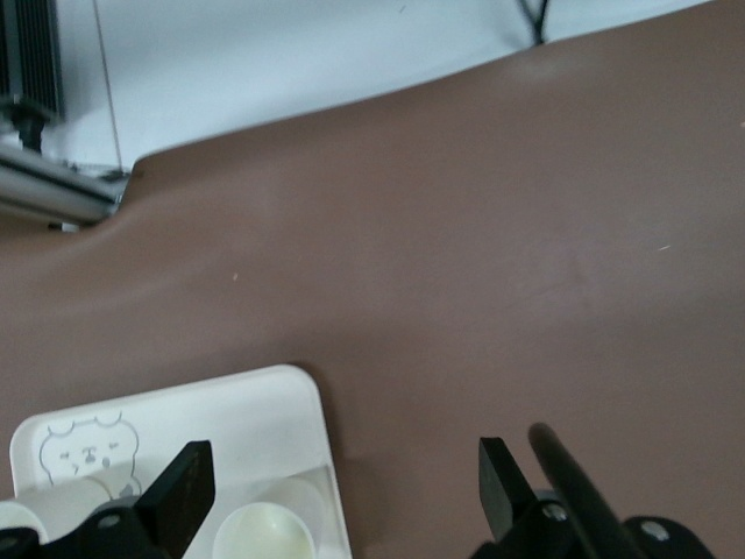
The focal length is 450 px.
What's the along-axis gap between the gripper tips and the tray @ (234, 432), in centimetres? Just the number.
23.7
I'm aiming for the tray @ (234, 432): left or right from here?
left
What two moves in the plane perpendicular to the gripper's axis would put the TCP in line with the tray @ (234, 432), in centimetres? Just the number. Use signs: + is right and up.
[-11.6, -10.7]
